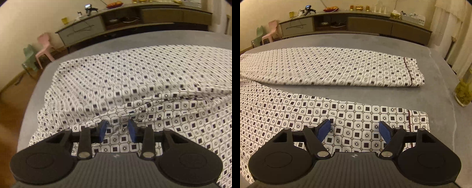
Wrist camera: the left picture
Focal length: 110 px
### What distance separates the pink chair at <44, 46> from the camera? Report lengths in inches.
57.6 in

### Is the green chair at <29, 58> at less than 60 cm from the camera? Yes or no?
no

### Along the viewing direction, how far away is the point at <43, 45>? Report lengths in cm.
152.8 cm

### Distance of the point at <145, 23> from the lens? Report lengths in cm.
113.9 cm

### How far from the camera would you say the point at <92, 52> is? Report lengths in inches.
14.5 in

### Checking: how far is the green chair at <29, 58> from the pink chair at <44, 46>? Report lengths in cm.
35.5 cm

